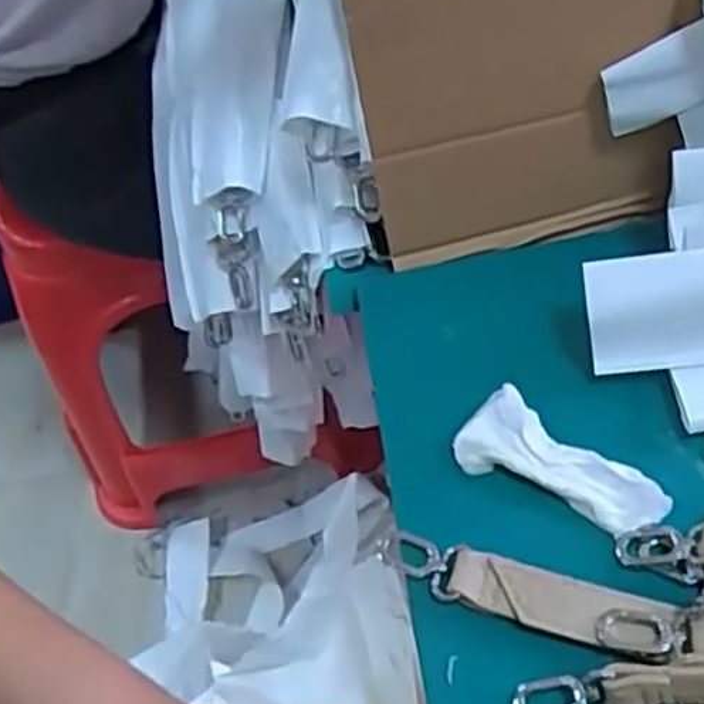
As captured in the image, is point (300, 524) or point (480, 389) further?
point (300, 524)

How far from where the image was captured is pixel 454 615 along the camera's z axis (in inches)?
15.65

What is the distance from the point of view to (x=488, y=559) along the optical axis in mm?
402

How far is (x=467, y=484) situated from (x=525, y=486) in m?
0.028

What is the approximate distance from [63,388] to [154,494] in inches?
8.55

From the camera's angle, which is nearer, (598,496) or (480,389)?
(598,496)

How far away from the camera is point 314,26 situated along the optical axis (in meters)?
0.550

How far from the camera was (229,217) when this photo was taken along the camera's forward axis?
62.9 cm

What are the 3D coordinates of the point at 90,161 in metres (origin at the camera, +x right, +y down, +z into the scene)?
(-0.210, -0.155, 0.769)

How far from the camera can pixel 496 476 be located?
432mm

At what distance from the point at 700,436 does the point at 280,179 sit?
29.9cm

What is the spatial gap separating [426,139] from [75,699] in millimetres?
301

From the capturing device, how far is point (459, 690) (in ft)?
1.259

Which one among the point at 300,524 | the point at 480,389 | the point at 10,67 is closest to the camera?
the point at 480,389

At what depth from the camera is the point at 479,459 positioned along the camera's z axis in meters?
0.434

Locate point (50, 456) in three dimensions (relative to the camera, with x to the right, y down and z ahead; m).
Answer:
(-0.461, 0.159, 1.497)

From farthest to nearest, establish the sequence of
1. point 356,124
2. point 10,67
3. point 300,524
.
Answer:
point 300,524
point 10,67
point 356,124

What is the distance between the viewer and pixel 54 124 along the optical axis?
2.484ft

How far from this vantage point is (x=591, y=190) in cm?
51.1

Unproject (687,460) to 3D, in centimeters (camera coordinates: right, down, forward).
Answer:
(15.8, 5.1, 42.7)

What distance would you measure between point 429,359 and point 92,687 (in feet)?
0.742

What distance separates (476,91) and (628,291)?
12.7 cm

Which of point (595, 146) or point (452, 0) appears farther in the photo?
point (595, 146)
